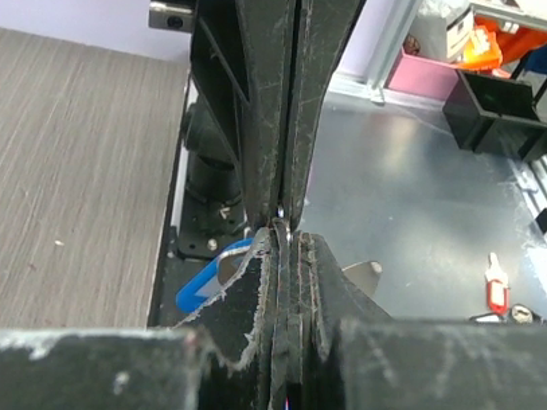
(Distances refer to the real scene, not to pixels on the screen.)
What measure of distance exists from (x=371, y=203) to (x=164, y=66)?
358 millimetres

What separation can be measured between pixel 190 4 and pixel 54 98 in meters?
0.533

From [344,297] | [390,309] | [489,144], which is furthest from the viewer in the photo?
[489,144]

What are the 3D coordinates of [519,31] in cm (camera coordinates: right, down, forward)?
(60.9, -42.9, 124.8)

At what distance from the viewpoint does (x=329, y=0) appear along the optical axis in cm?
14.8

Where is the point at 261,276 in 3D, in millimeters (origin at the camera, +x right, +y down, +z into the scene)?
(-2, 14, 106)

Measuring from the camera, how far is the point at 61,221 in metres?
0.544

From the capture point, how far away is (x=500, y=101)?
83.6 centimetres

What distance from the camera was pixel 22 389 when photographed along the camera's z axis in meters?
0.033

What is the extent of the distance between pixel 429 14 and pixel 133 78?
17.42 inches

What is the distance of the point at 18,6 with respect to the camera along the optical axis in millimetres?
740

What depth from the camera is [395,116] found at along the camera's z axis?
818mm

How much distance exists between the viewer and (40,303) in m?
0.482

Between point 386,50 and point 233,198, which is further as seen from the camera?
point 386,50

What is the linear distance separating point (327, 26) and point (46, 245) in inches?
17.66

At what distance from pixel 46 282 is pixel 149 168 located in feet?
0.594

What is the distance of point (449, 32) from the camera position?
2.579 ft

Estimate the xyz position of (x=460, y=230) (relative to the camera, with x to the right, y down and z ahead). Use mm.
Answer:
(242, 33, 673)

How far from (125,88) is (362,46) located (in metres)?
0.365

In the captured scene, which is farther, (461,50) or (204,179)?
(461,50)

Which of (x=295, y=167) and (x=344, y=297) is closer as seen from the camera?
(x=344, y=297)

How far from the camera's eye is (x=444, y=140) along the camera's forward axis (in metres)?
0.802

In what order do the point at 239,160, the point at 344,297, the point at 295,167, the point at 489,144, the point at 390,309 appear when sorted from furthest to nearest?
1. the point at 489,144
2. the point at 390,309
3. the point at 239,160
4. the point at 295,167
5. the point at 344,297
